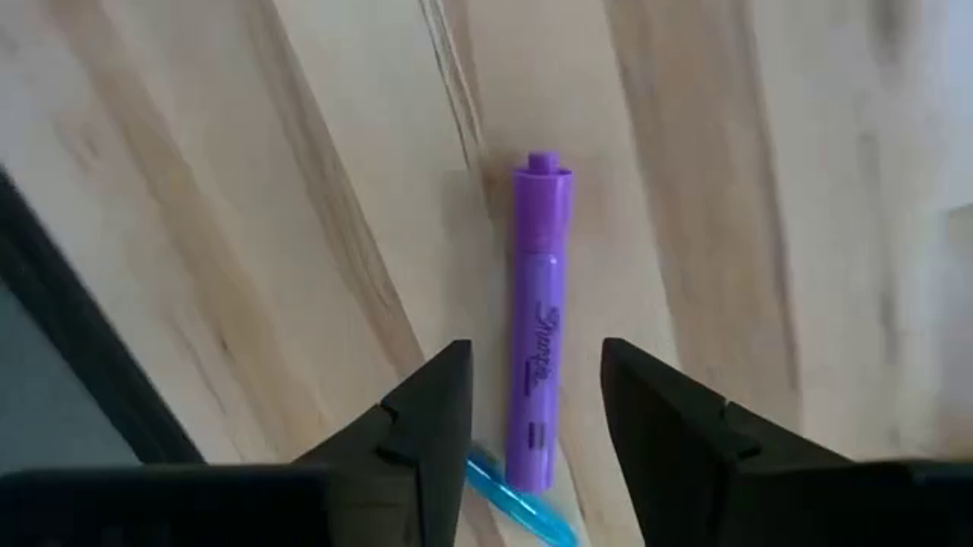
**Question:** Sliding a ruler held flat across the picture from its top edge downward, which of the light blue marker at (517, 502) or the purple marker at (538, 328) does the ruler reach first?
**Answer:** the purple marker

**Question:** Were the photo printed and hung upside down on a wall, which of the light blue marker at (517, 502) or the purple marker at (538, 328) would be seen nearer the floor?
**Answer:** the purple marker

